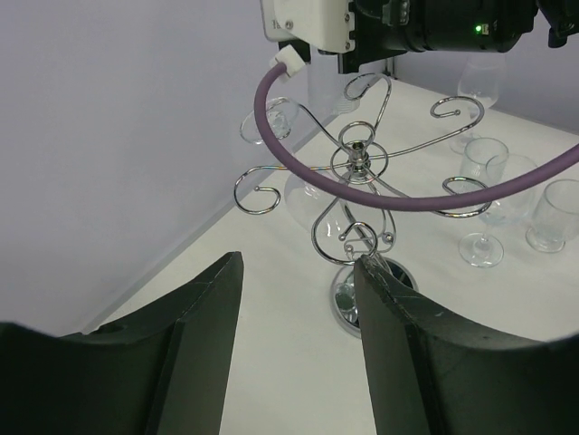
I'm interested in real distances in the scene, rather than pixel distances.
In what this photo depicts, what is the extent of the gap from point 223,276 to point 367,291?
0.158ft

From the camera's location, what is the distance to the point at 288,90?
2.590ft

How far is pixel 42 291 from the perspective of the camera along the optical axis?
0.602 meters

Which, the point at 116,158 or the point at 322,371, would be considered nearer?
the point at 322,371

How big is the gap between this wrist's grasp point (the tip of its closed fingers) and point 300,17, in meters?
0.183

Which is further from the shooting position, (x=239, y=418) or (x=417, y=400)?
(x=239, y=418)

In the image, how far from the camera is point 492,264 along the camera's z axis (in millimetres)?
583

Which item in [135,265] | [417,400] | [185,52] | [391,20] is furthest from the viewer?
[135,265]

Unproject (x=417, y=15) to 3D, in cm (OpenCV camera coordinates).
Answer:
(8.7, -14.3, 24.8)

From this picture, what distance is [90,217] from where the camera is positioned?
60.2cm

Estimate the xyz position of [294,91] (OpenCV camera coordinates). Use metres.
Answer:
(0.001, -0.289, 0.804)

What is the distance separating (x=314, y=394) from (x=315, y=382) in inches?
0.65

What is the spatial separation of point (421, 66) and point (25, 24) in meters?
0.854

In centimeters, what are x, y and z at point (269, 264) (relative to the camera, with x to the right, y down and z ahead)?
(-4.8, 8.8, 68.0)

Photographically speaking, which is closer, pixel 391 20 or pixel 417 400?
pixel 417 400

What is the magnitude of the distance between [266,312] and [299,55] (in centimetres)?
46.2

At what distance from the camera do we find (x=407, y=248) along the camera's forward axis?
637 mm

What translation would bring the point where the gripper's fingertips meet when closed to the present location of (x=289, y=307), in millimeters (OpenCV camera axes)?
(-8, 137, 467)

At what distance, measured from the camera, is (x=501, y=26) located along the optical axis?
0.726 ft

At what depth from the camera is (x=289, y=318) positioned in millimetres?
604

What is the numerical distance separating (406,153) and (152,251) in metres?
0.582

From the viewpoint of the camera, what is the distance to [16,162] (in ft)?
1.612

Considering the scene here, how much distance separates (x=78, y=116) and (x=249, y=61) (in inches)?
12.71

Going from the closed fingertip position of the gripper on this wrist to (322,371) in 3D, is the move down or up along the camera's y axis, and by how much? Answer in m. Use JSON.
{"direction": "down", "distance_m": 0.216}

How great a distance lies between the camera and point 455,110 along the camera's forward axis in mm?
820

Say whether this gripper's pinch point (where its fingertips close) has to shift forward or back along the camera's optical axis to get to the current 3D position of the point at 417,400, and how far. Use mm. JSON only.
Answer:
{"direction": "back", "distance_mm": 80}

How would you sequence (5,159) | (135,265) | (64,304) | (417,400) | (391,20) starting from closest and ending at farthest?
(417,400) < (391,20) < (5,159) < (64,304) < (135,265)
